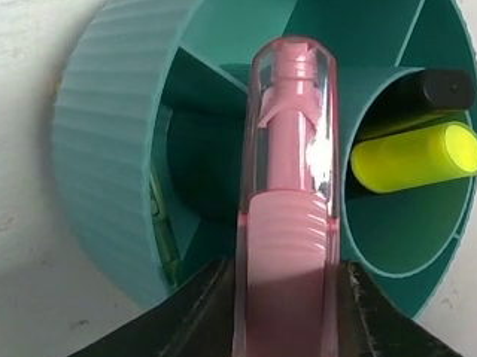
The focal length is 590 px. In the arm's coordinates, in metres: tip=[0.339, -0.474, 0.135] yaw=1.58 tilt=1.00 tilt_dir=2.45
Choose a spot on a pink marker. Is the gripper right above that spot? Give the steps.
Pink marker: at (289, 241)
Where the gripper would land: (285, 272)
Error right in the picture ≈ -0.005 m
Error up in the picture ≈ 0.010 m
Picture right, in the arm's axes = (cos(yaw), sin(yaw)) = (cos(1.58), sin(1.58)) = (-0.009, 1.000)
Picture up, in the arm's axes = (-sin(yaw), cos(yaw)) = (-1.000, -0.009)
Move = error right * picture right + error up * picture up = -0.005 * (-0.009, 1.000) + 0.010 * (-1.000, -0.009) = (-0.010, -0.005) m
Target = tip + move = (0.339, -0.474) + (-0.010, -0.005) = (0.329, -0.479) m
Distance to move = sqrt((-0.010)^2 + (-0.005)^2) = 0.011 m
Lined up (within 0.02 m)? 0.011 < 0.02, so yes
